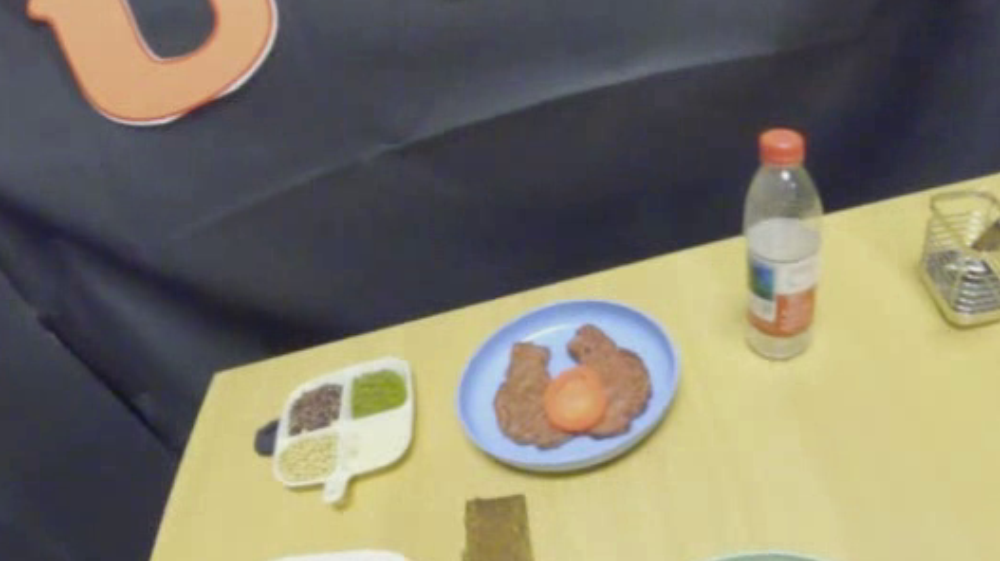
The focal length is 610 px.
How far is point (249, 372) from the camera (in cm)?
74.7
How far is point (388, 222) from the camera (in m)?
0.76
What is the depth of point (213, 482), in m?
0.60
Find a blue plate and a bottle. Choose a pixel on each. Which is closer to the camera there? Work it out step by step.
Blue plate: at (549, 321), depth ≈ 63.3 cm
Bottle: at (786, 207), depth ≈ 42.1 cm
Depths: 42.1 < 63.3
Answer: bottle
